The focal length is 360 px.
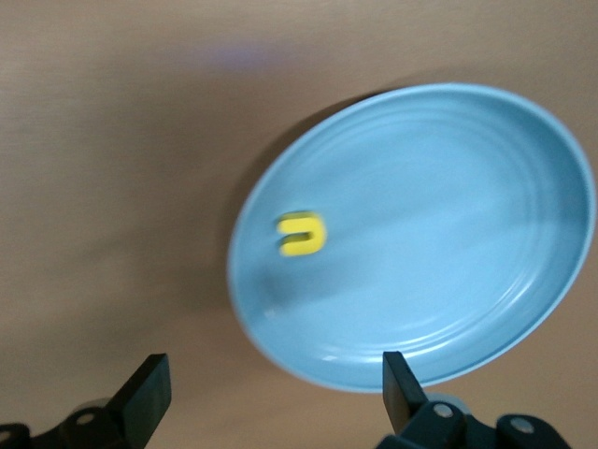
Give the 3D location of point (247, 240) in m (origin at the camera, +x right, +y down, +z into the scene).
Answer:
(-0.028, 0.008, 0.188)

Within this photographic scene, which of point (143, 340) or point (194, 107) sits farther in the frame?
point (143, 340)

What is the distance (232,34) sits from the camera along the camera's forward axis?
15.9 centimetres

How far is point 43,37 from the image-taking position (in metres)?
0.155

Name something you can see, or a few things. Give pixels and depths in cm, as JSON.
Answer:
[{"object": "small yellow letter", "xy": [302, 234], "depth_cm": 20.3}, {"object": "light blue plate", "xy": [448, 234], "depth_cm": 21.3}]

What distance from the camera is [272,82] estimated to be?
0.556 ft

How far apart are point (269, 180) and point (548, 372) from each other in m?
0.284

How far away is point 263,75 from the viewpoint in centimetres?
16.8

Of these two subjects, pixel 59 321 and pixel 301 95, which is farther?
pixel 59 321

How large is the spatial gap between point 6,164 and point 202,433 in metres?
0.246

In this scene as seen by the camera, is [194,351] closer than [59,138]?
No

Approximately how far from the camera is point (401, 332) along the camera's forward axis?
0.807 ft

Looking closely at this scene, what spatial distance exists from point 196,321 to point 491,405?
257mm

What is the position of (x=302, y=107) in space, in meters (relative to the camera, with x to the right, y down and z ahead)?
(0.001, -0.058, 0.176)

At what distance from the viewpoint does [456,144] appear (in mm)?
185

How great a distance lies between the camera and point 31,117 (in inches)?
6.68

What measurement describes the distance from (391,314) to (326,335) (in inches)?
1.77

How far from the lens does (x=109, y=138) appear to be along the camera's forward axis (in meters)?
0.177
